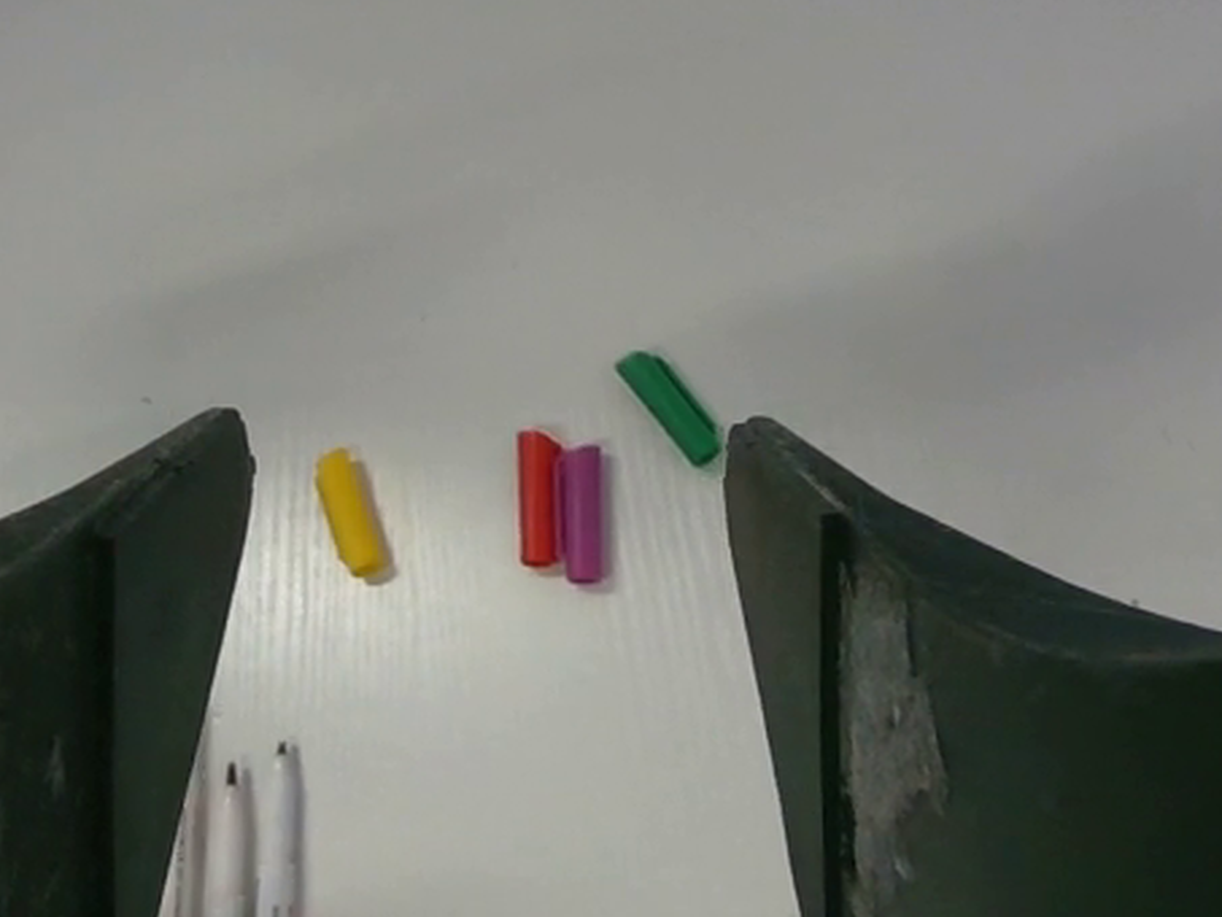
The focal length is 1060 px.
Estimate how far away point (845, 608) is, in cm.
9.5
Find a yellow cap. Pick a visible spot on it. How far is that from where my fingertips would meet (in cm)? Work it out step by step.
Where the fingertips would meet: pixel (505, 430), depth ≈ 14.9 cm
Yellow cap: pixel (352, 508), depth ≈ 34.1 cm
Forward = object depth - fingertip depth = 34.1 - 14.9 = 19.2 cm
Right of the fingertips ≈ -5.3 cm
Down from the fingertips ≈ 4.7 cm
Total distance = sqrt(forward^2 + right^2 + down^2) = sqrt(19.2^2 + (-5.3)^2 + 4.7^2) = 20.5 cm
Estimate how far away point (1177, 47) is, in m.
0.344
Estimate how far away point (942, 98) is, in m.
0.359
